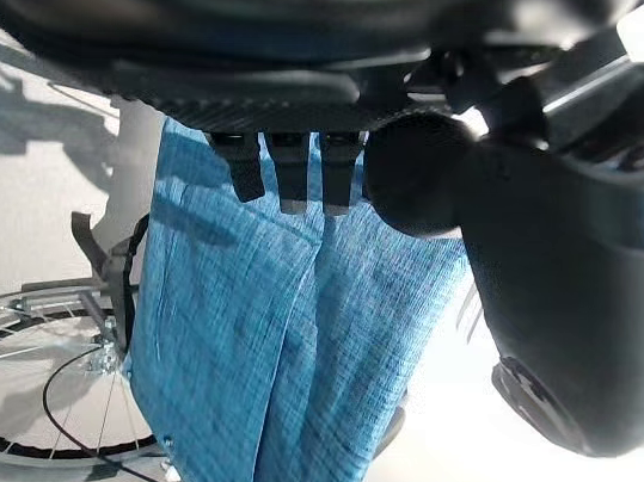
extra camera distance the spot at pixel (415, 228) compared to the spot at pixel (615, 375) (millimeters) = 30
extra camera distance the spot at pixel (46, 233) compared to the spot at pixel (593, 431) (millimeters) = 635
extra camera distance the spot at pixel (192, 183) compared to the spot at pixel (488, 174) (millimeters) = 241
spatial distance the spot at pixel (415, 228) to the spot at pixel (615, 375) (millimeters) = 49
the spot at pixel (290, 116) depth estimate (millimeters) = 69
measured distance the spot at pixel (488, 174) to the spot at pixel (593, 431) (millimeters) = 59
